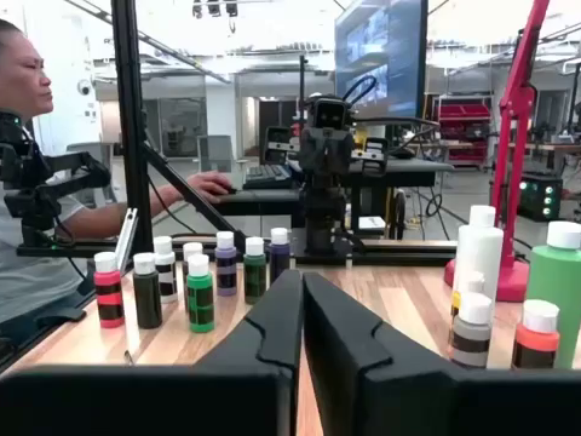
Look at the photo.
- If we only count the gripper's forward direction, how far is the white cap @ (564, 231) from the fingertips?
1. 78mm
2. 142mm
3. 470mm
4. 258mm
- 4
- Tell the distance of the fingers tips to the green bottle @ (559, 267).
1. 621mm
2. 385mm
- 2
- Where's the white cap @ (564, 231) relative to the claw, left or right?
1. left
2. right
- 2
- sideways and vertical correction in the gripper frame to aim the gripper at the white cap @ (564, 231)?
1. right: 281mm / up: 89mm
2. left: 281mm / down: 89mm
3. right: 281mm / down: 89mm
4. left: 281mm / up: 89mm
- 3
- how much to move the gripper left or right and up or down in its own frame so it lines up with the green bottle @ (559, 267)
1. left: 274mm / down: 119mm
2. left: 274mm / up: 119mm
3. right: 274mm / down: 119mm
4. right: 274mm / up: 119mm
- 3
